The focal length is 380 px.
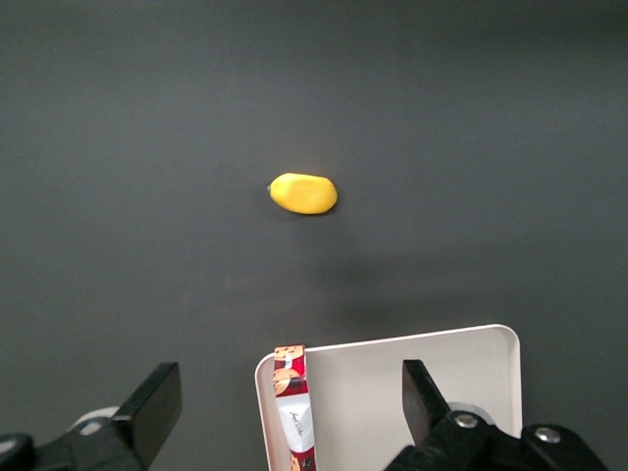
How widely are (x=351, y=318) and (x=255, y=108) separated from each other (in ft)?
1.021

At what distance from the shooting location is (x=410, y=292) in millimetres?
533

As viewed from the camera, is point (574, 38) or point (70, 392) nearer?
point (574, 38)

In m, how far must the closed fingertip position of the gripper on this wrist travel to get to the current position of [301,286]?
0.363

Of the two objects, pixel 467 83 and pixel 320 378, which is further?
pixel 320 378

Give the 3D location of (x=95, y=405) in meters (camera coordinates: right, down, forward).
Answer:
(-0.315, 0.235, 0.539)

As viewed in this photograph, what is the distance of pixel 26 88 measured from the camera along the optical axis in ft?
1.561

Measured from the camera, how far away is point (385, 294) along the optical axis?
0.532 metres

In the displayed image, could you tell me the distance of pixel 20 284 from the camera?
1.671ft

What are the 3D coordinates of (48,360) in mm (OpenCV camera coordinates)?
(-373, 167, 526)

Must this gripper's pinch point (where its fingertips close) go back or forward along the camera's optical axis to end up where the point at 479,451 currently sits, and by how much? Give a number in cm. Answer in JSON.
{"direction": "back", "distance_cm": 7.2}

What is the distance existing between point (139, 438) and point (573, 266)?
59.6cm

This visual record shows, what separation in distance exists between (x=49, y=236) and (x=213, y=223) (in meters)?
0.218

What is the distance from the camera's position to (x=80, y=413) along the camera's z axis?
0.539 m

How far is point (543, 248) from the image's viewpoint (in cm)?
53.3

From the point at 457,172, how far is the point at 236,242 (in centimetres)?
31.3

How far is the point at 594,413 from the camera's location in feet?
1.877

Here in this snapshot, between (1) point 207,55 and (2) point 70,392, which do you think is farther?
(2) point 70,392

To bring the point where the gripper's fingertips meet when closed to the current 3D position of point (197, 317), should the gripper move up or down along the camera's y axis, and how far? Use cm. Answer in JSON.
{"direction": "down", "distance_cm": 5.4}

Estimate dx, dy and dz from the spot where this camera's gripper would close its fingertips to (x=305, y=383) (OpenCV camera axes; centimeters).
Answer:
(-0.1, 11.7, 28.9)

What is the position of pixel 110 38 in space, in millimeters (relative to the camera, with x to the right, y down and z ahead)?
(-258, -252, 472)

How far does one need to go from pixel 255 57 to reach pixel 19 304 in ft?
1.502

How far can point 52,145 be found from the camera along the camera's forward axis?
48.6 centimetres

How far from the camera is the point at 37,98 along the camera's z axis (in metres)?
0.478

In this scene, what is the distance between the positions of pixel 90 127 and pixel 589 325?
29.21 inches
